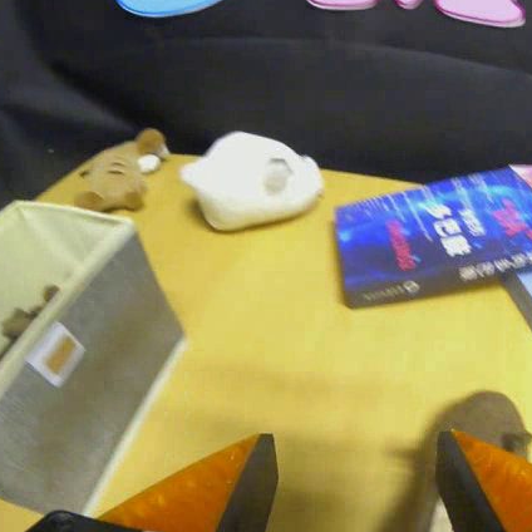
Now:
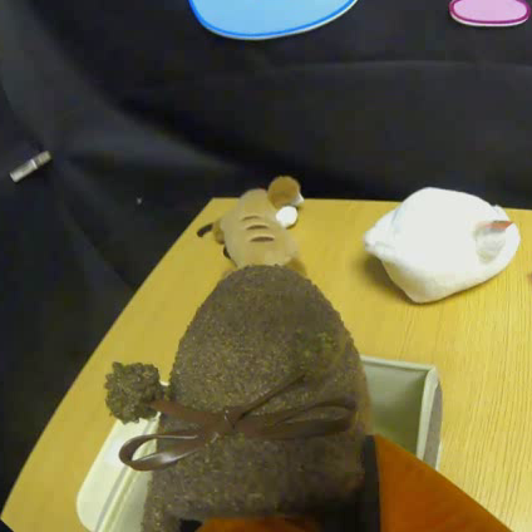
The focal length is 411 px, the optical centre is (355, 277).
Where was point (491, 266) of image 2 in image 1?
[279, 200]
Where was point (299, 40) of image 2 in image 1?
[186, 19]
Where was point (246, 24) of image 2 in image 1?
[149, 5]
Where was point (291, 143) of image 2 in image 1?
[173, 106]
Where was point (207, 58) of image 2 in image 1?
[118, 30]
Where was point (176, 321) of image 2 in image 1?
hidden
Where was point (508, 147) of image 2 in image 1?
[352, 119]
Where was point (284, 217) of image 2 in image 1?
[145, 163]
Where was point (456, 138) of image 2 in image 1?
[305, 108]
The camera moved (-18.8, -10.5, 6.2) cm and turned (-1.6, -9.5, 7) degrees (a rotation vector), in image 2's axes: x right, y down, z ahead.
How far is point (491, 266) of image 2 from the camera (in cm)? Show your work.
Same point in image 1: (279, 200)
Lens distortion: too large to triangulate
Depth by eye: about 47.3 cm
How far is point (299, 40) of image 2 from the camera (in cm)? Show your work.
Same point in image 1: (186, 19)
Lens distortion: too large to triangulate
Depth by eye: about 54.1 cm
